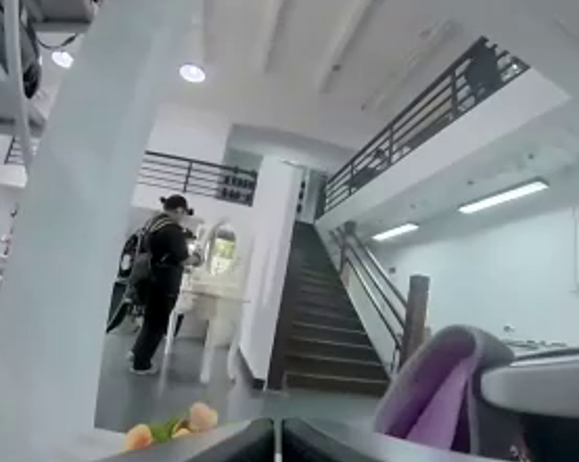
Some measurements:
Q1. Find the depth of point (61, 379). (Unit: inches)
A1. About 23.5 inches.

Q2. point (262, 454) or the spot at (431, 385) nearer to camera
A2. Point (262, 454).

Q3. How far is the spot at (431, 385) to point (166, 172) (inches)?
A3. About 242.1 inches.

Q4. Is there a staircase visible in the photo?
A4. Yes, a staircase is visible in the photo.

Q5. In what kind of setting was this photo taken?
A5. The photo was taken in a large indoor space with white walls and an upper level.

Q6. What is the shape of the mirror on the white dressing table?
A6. The mirror is oval.

